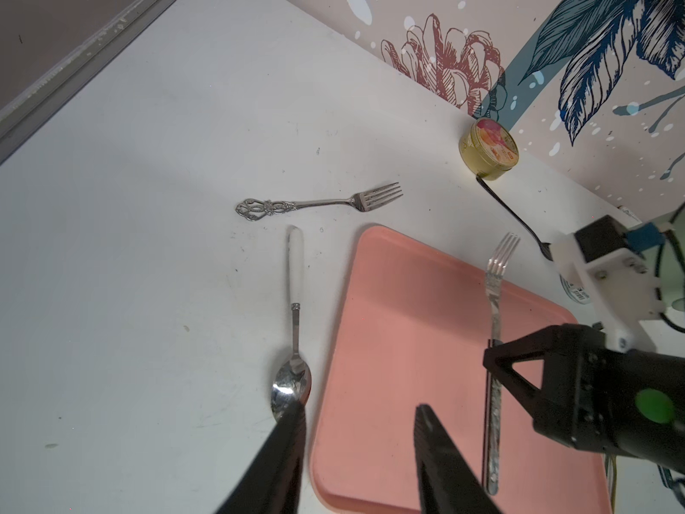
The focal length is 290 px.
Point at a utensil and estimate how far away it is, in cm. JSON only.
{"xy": [377, 197], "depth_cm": 39.6}
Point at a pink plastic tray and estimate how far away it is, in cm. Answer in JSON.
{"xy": [415, 325], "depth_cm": 34.0}
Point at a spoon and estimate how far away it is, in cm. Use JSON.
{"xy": [292, 382], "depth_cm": 26.9}
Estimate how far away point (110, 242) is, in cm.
25.4
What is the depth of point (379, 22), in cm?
49.1
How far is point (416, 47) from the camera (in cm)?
51.2
